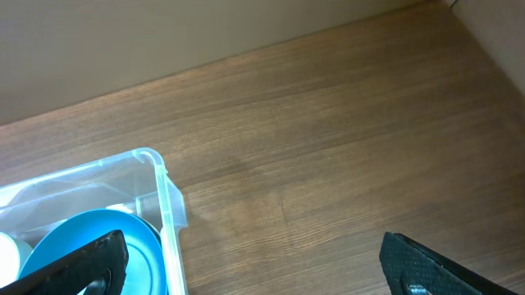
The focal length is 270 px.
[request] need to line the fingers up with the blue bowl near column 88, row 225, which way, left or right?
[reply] left
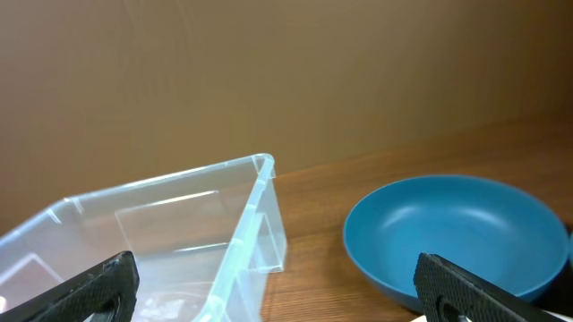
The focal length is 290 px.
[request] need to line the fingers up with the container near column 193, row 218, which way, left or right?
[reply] left
